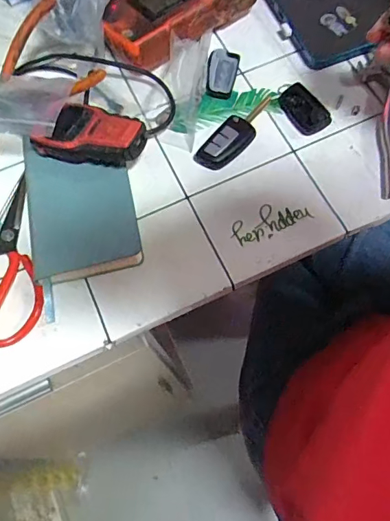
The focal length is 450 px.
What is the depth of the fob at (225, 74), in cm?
50.4
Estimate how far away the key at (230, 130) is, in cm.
46.9
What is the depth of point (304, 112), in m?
0.476
